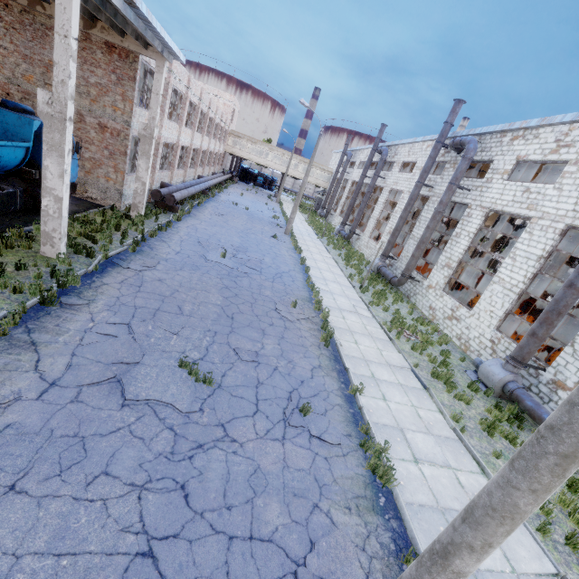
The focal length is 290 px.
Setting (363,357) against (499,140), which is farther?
(499,140)

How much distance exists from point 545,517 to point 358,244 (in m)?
27.2

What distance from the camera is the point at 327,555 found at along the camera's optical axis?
4.56 meters

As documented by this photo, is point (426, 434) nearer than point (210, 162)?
Yes

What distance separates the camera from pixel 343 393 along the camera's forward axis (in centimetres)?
842

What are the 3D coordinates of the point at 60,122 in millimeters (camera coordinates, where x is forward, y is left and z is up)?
(8195, 6492, 4725)

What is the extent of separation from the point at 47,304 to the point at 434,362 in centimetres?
1346

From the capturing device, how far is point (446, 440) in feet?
26.5

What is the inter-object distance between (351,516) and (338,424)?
209 cm

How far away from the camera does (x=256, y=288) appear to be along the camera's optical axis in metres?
13.1

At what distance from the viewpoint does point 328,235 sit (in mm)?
32438

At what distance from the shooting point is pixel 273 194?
58.6m

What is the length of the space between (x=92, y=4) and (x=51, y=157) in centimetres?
673

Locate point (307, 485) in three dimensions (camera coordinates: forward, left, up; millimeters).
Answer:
(5527, -337, -3740)

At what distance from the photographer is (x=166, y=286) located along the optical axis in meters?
10.5

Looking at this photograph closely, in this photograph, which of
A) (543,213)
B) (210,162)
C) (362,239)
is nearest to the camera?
(543,213)

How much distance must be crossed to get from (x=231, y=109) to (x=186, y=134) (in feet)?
83.0

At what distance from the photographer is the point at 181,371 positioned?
7.05 meters

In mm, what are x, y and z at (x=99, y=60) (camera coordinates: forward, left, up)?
(13766, 9055, 10905)

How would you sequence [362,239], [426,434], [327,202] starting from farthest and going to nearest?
[327,202]
[362,239]
[426,434]

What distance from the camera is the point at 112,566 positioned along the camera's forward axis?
12.1ft

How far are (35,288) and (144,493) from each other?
6.45m

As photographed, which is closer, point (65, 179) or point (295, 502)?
point (295, 502)
